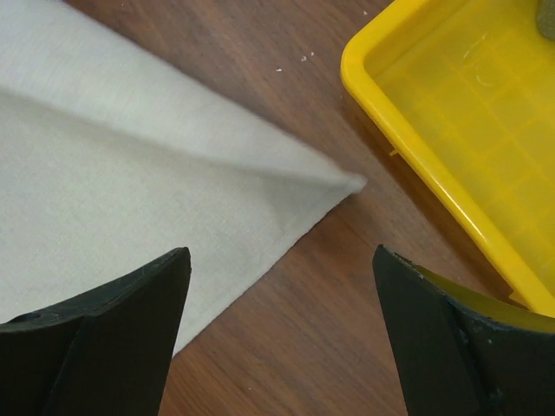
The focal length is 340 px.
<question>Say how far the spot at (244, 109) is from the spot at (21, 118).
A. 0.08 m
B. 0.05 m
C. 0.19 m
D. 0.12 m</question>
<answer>C</answer>
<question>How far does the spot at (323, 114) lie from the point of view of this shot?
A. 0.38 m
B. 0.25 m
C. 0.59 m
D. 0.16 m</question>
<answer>B</answer>
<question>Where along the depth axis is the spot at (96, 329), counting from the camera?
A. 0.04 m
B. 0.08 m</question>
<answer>B</answer>
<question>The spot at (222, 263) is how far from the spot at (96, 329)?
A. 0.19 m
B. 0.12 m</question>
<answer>A</answer>
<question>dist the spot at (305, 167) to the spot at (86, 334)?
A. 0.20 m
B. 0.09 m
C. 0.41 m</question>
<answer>A</answer>
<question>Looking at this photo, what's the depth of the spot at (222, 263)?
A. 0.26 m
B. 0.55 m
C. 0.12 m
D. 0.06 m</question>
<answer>A</answer>
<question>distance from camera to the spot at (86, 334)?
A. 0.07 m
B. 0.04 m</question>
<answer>A</answer>
